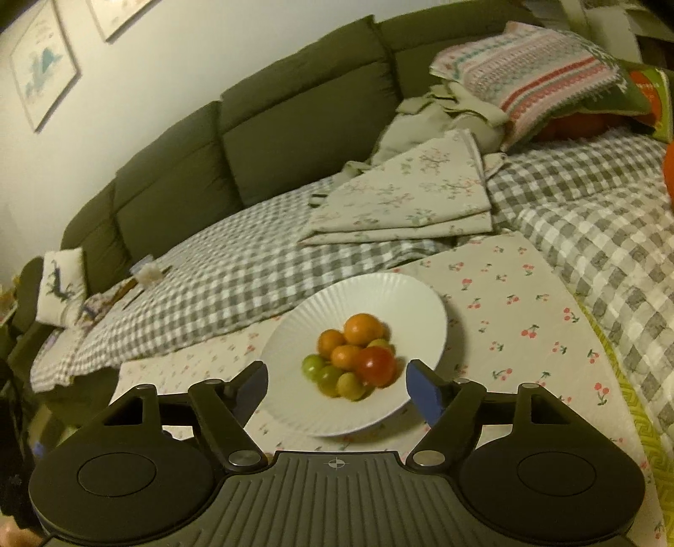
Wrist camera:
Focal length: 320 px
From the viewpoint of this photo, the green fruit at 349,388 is 274mm away.
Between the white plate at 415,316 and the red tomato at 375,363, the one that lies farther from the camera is the white plate.
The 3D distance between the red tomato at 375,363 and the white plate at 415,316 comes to 76mm.
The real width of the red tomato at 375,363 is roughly 39mm.
